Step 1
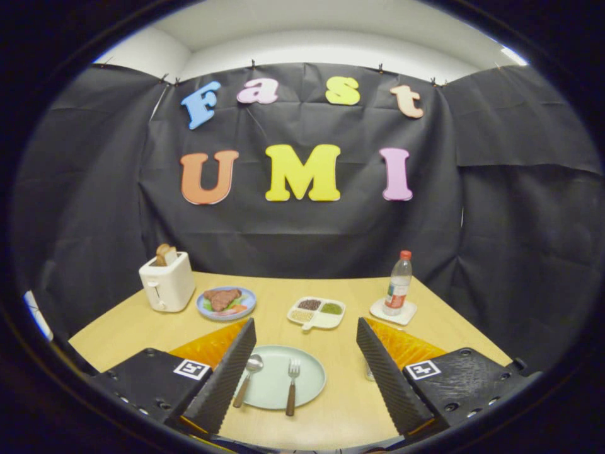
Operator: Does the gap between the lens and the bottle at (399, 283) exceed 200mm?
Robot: yes
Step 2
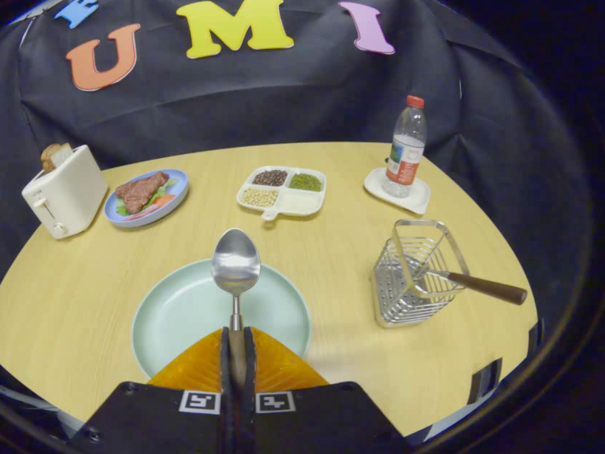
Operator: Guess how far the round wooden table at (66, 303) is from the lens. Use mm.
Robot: 199mm
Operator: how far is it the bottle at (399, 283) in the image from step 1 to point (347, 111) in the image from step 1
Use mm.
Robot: 961mm
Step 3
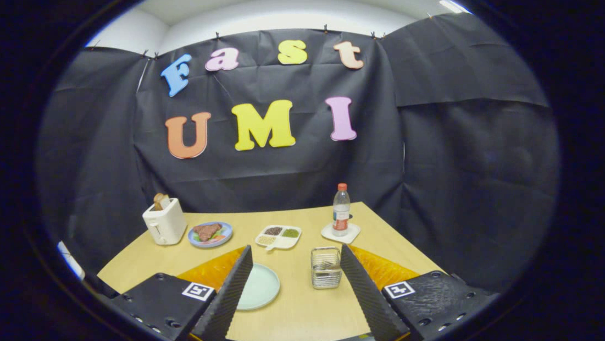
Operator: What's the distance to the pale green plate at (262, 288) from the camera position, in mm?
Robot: 347mm
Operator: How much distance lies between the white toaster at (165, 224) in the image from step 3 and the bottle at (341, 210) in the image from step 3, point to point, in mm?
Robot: 650mm
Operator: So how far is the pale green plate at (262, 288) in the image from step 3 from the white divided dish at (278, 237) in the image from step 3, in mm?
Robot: 279mm
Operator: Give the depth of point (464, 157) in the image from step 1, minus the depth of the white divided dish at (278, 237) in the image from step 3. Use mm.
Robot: 141mm
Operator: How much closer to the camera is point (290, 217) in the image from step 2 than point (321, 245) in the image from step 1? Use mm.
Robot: 568mm
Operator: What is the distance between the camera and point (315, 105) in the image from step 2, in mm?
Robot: 710mm
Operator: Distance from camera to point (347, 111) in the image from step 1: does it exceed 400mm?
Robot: yes
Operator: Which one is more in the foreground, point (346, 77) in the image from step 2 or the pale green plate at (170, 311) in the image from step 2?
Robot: the pale green plate at (170, 311) in the image from step 2
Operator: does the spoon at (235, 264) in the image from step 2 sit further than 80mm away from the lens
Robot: yes
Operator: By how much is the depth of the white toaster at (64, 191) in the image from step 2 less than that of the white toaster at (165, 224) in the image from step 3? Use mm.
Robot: 222mm
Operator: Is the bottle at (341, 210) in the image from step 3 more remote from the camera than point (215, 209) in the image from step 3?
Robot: no
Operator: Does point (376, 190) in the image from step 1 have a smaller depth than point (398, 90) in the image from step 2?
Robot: no
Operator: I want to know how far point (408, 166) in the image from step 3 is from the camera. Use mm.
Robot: 953mm
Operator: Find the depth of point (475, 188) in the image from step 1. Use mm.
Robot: 727mm
